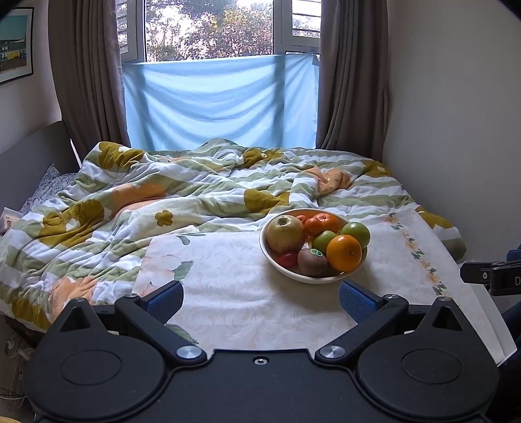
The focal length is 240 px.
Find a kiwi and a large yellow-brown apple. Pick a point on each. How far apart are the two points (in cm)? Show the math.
Kiwi: at (312, 262), depth ≈ 36.6 cm
Large yellow-brown apple: at (285, 234), depth ≈ 41.2 cm
Difference in the image plane ≈ 5.6 cm
Depth difference = 41.2 - 36.6 = 4.6 cm
Straight-line distance = √(difference in the image plane² + depth difference²) = √(5.6² + 4.6²) = 7.2 cm
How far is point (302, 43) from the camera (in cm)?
121.8
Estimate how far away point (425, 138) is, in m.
0.955
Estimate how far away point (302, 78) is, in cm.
136.0
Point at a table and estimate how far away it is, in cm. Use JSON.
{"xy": [234, 308], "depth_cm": 35.4}
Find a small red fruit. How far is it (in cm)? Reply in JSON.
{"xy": [287, 259], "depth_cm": 40.3}
